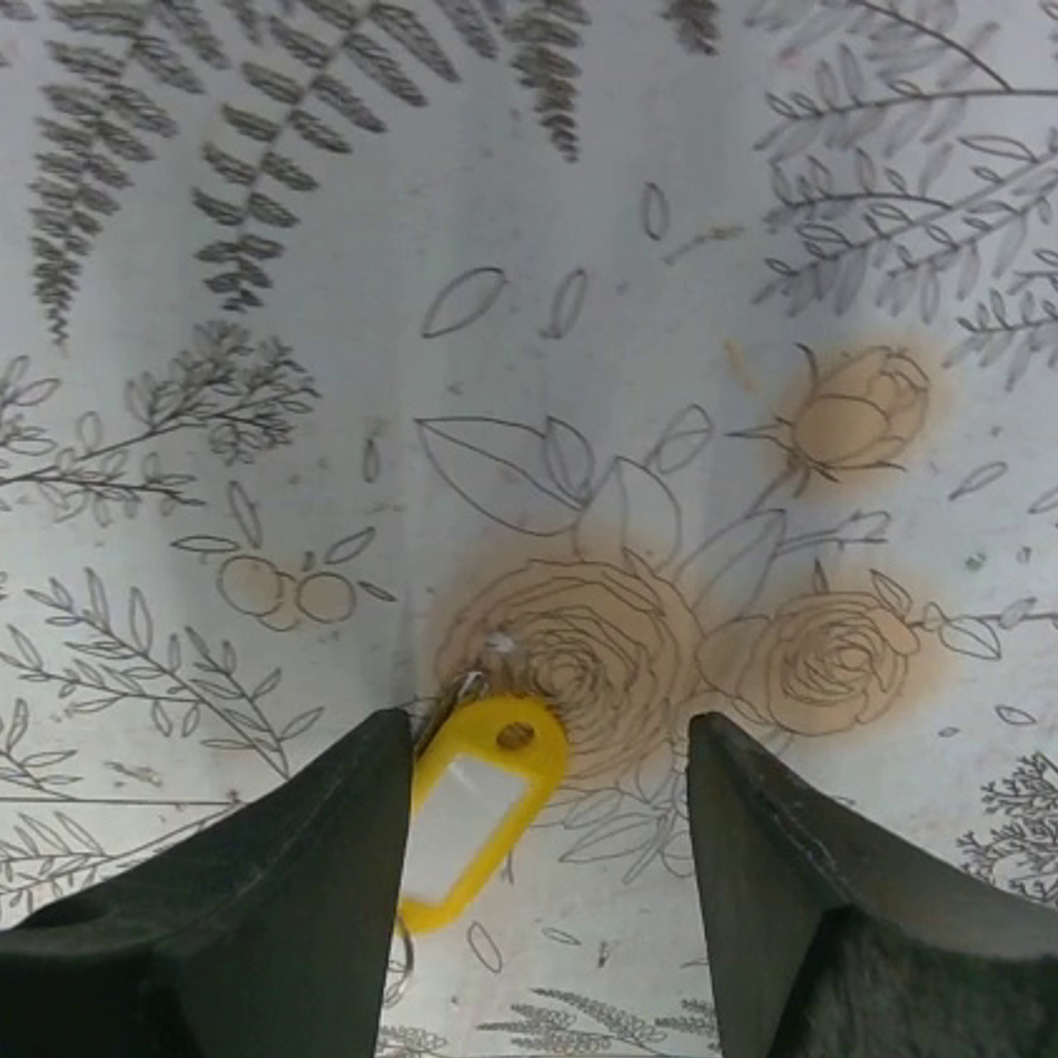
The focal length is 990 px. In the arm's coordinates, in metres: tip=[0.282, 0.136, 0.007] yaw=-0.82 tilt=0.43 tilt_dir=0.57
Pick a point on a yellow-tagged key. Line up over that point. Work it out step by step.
Yellow-tagged key: pixel (490, 765)
Spot straight below the gripper: (547, 728)
Error right in the image ≈ -0.009 m
Error up in the image ≈ -0.005 m
Image right, in the arm's axes = (cos(yaw), sin(yaw)) = (cos(-0.82), sin(-0.82)) = (0.682, -0.731)
Image up, in the arm's axes = (-sin(yaw), cos(yaw)) = (0.731, 0.682)
Move = error right × image right + error up × image up = -0.009 × (0.682, -0.731) + (-0.005) × (0.731, 0.682) = (-0.010, 0.003) m
Target = tip + move = (0.282, 0.136) + (-0.010, 0.003) = (0.272, 0.139) m
Length of the move = √((-0.010)² + 0.003²) = 0.010 m
Lined up before moving (within 0.02 m)? 0.010 < 0.02, so yes
